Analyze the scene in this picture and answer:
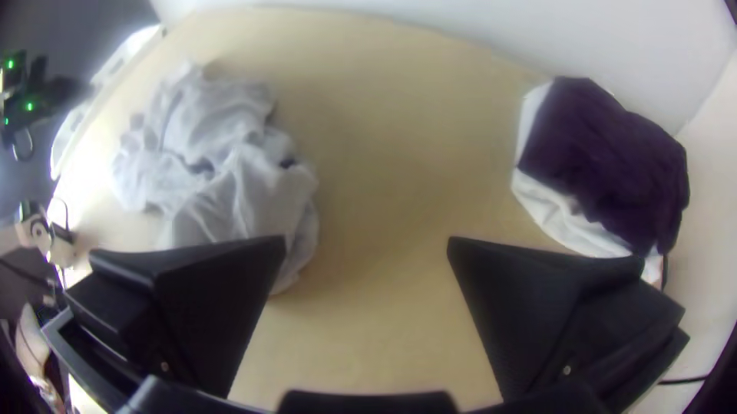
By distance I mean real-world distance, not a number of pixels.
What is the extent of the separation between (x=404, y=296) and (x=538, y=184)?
0.176m

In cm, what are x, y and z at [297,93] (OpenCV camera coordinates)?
(-9.8, -11.3, 34.0)

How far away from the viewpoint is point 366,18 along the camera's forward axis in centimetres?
43.0

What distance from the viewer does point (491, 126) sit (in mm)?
303

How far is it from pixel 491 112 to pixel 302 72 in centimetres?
27.3

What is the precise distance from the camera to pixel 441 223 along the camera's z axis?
0.818ft

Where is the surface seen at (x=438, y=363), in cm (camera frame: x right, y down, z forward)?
(6.2, 16.9, 18.6)

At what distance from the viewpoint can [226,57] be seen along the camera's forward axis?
0.401 m

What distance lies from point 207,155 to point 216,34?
0.428m

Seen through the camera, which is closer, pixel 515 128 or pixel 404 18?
pixel 515 128

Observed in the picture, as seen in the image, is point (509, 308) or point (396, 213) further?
point (396, 213)

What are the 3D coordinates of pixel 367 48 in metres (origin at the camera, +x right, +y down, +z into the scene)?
(-0.003, -0.200, 0.381)

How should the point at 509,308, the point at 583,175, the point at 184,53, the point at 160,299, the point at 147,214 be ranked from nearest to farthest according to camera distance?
the point at 160,299, the point at 509,308, the point at 583,175, the point at 147,214, the point at 184,53

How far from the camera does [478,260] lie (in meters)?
0.083

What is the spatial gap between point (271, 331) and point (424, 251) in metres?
0.165

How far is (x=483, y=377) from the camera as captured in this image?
0.174 meters

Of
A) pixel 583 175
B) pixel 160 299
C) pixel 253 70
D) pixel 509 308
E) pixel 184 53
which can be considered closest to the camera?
pixel 160 299

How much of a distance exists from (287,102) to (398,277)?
0.257m

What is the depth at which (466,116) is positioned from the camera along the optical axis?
31.1cm

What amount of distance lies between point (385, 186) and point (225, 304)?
218 millimetres

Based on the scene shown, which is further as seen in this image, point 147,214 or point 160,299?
point 147,214

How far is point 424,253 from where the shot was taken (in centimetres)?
23.7

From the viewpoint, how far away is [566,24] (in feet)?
1.256
